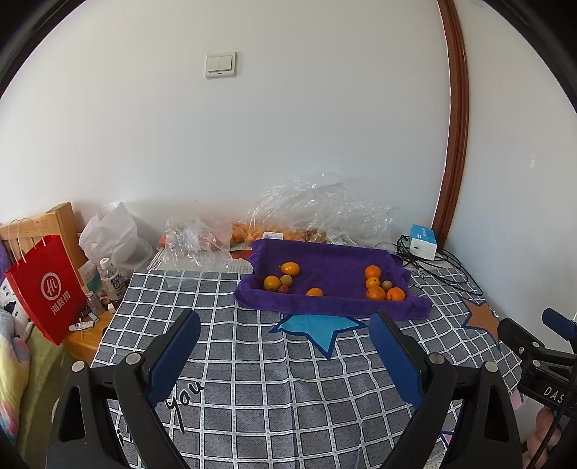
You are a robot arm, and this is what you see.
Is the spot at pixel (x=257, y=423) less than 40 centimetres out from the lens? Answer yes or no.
Yes.
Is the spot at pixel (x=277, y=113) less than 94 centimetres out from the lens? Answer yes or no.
Yes.
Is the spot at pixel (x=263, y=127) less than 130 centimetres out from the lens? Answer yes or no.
Yes.
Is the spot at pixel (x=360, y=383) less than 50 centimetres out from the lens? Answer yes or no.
Yes.
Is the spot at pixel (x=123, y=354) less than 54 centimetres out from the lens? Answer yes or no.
Yes.
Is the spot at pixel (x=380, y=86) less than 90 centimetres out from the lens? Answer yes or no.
Yes.
